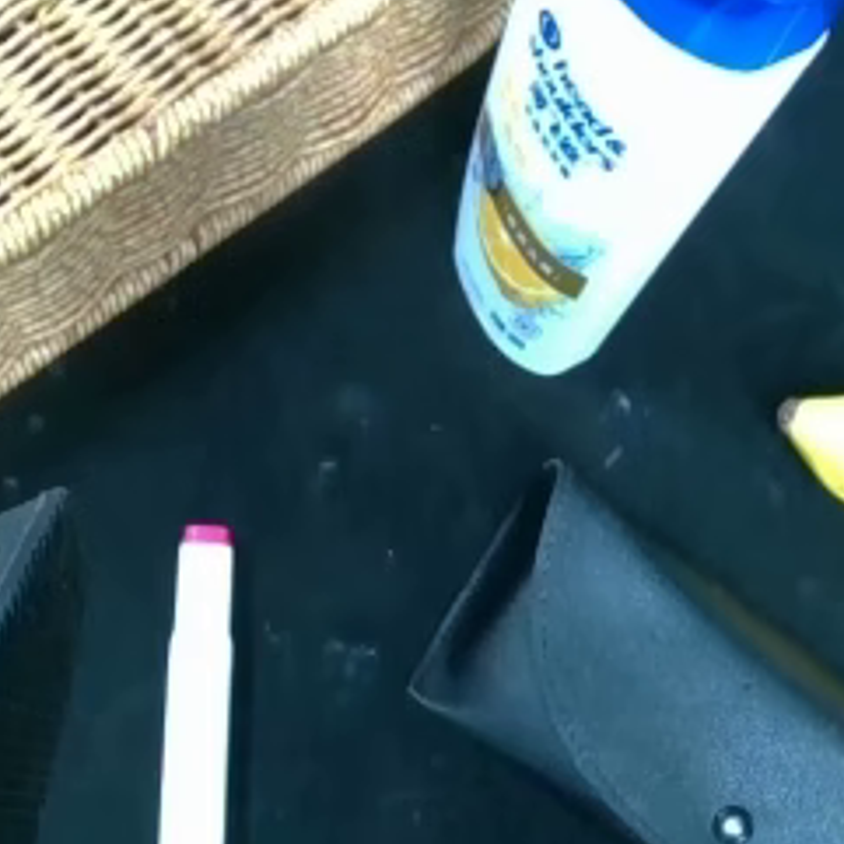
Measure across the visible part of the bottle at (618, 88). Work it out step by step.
Real size ≈ 5.5 cm
Opposite edges: (509, 7), (727, 170)
Size in pixels = √((727 - 509)² + (170 - 7)²) = 272 px
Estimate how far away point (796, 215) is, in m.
0.341
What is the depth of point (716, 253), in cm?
33.5
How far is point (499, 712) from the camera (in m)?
0.286
